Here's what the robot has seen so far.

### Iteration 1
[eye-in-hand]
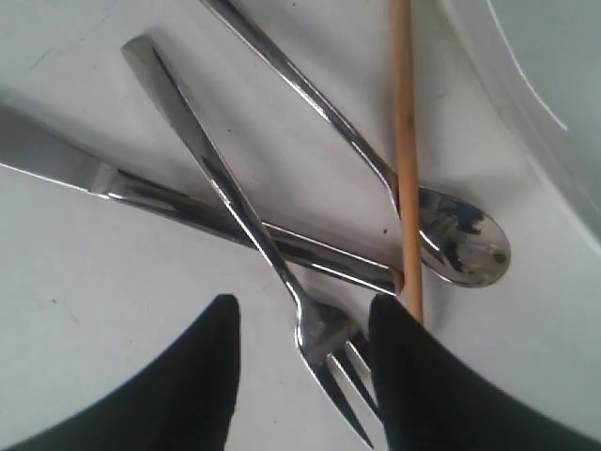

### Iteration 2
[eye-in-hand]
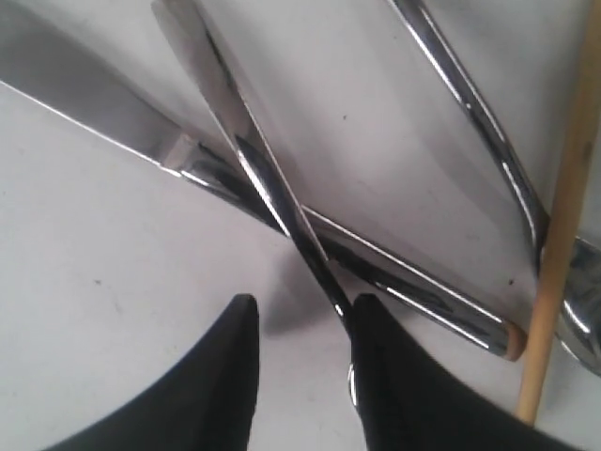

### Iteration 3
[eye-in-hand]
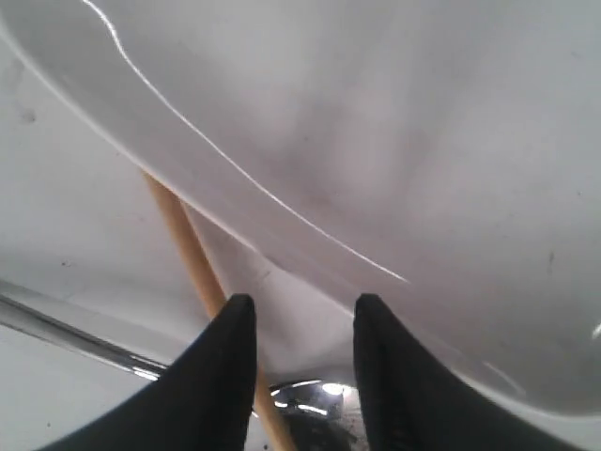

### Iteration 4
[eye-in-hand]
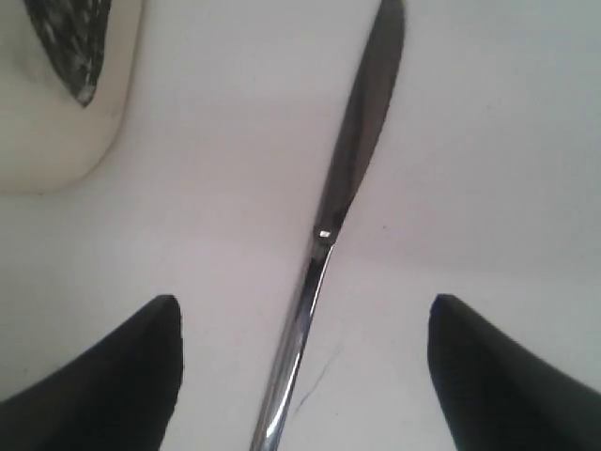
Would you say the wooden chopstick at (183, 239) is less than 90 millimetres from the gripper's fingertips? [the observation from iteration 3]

yep

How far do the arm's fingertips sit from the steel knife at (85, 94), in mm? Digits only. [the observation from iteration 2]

82

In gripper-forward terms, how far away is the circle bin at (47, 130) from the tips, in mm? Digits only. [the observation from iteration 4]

80

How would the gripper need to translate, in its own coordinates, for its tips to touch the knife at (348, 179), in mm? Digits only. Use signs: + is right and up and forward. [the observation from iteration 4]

(19, 12, 88)

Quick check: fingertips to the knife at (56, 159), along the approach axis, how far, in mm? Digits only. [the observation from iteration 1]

42

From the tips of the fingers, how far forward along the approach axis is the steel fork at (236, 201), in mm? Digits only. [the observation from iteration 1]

47

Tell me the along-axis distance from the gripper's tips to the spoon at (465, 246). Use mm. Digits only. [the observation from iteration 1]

38

